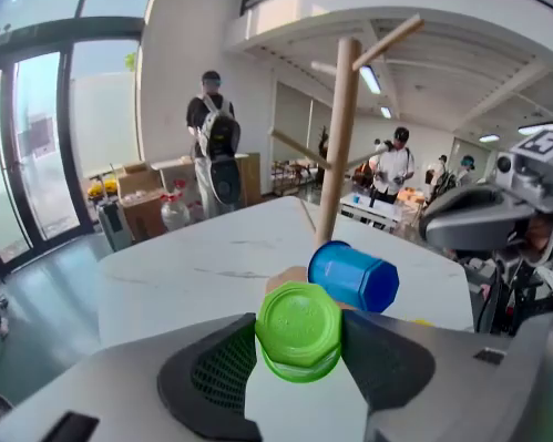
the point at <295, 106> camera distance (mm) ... 3665
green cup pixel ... <298, 332>
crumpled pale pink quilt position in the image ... No crumpled pale pink quilt in view
